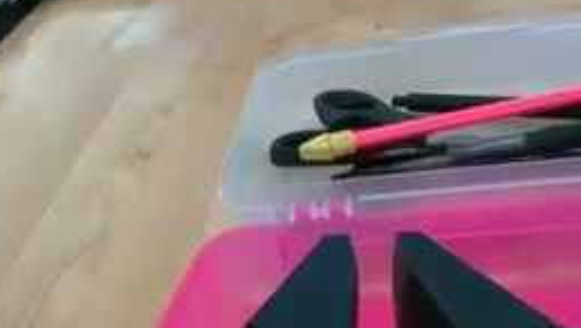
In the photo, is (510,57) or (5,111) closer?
(510,57)

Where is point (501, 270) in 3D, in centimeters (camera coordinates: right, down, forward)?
(8.2, 4.1, 28.2)

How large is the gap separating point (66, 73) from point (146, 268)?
271 mm

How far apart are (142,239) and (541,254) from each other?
18.6cm

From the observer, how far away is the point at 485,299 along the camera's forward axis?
0.268 feet

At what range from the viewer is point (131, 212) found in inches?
15.01

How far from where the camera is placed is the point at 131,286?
331mm

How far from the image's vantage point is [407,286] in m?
0.093

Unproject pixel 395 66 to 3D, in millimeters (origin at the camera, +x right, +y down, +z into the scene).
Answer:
(59, -55, 408)

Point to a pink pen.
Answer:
[517, 111]

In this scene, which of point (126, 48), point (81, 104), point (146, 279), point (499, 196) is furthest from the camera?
point (126, 48)

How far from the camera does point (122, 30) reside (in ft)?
1.993

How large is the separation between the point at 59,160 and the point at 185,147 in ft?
0.268

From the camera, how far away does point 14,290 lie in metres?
0.347

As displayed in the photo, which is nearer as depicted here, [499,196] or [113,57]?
[499,196]

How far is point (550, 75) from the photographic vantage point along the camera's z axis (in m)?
0.379

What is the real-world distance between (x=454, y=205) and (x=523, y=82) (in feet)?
0.405

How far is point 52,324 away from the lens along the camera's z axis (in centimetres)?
32.1
